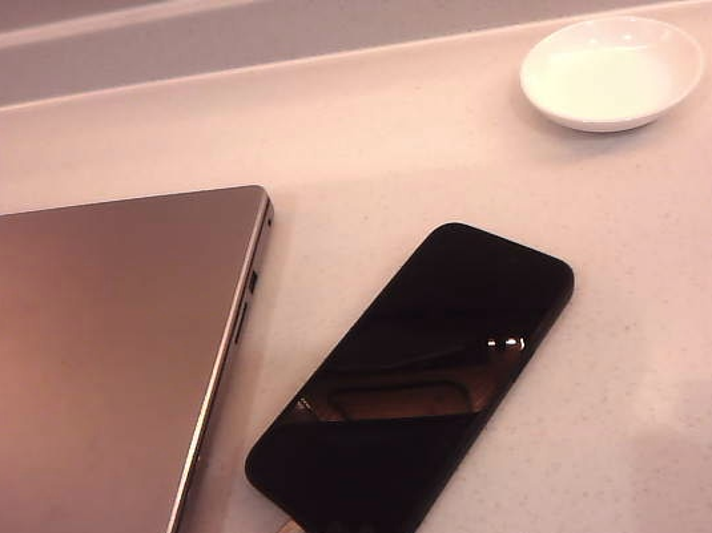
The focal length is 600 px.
Give the true size of the phone along its longest axis.
a) 12.4 inches b) 24.0 inches c) 46.2 inches d) 6.4 inches
-> d) 6.4 inches
Checking: how far is the phone from my camera right now?
a) 14.3 inches b) 7.0 inches c) 10.0 inches
-> c) 10.0 inches
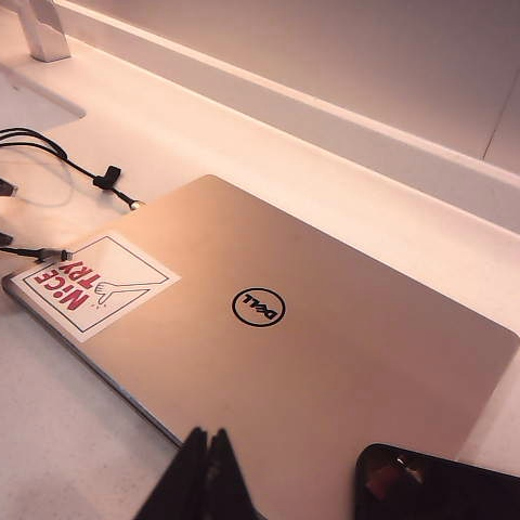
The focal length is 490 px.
Checking: how far is the phone from my camera right now?
a) 43.0 inches b) 21.4 inches c) 10.6 inches d) 86.6 inches
-> c) 10.6 inches
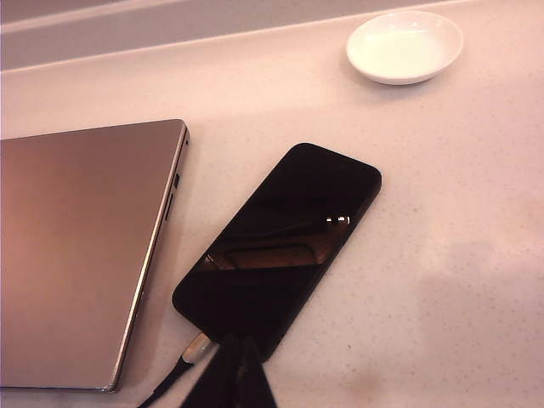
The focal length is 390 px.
Checking: how far is the small white shallow dish from my camera right now?
a) 14.7 inches b) 73.4 inches c) 25.1 inches d) 42.9 inches
-> a) 14.7 inches
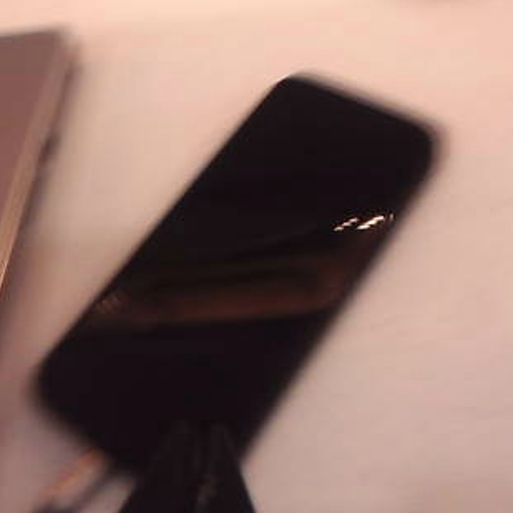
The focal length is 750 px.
Checking: how far is the phone from my camera right now?
a) 2.5 inches b) 5.1 inches c) 10.3 inches
-> c) 10.3 inches
